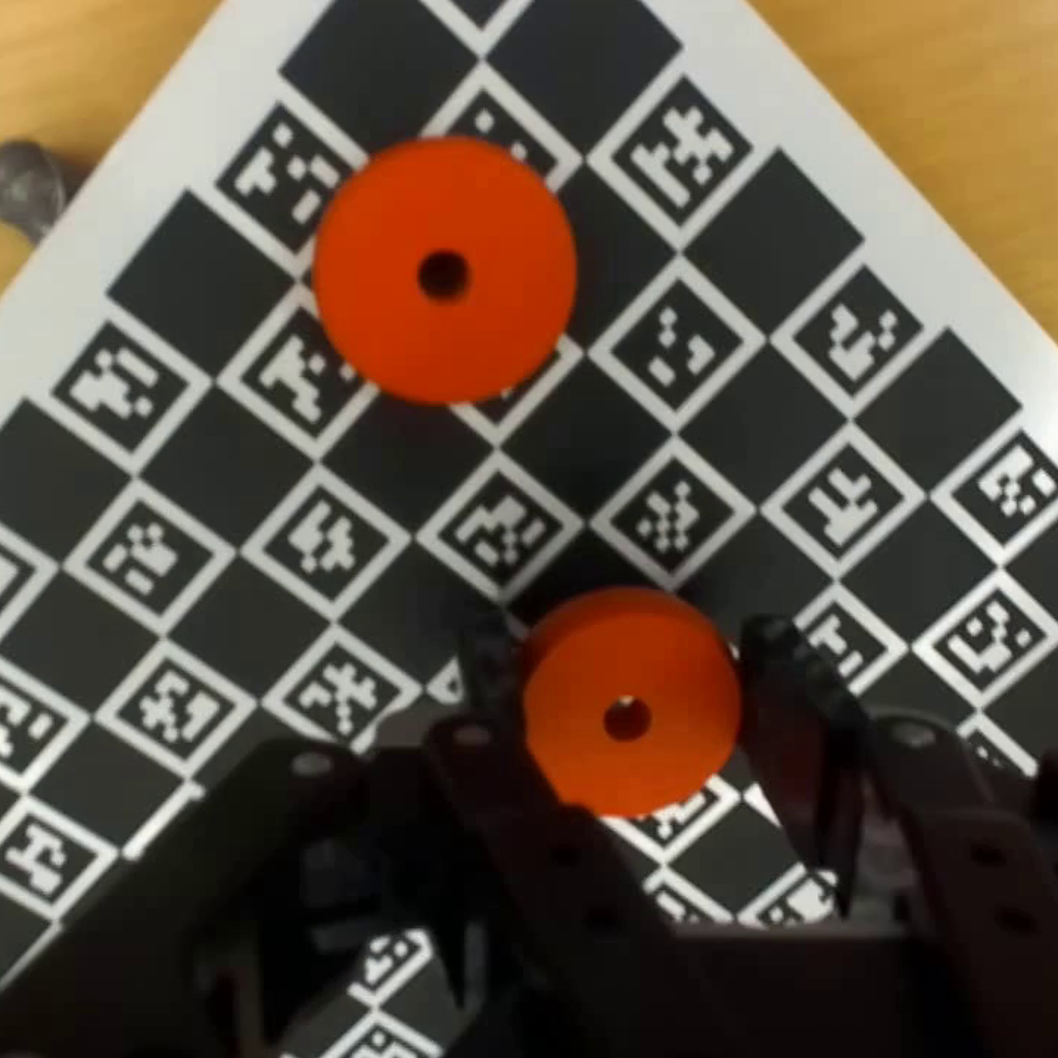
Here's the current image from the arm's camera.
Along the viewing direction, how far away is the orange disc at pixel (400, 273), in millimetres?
Somewhere near 148 mm.
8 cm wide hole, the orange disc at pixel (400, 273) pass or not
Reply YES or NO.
YES.
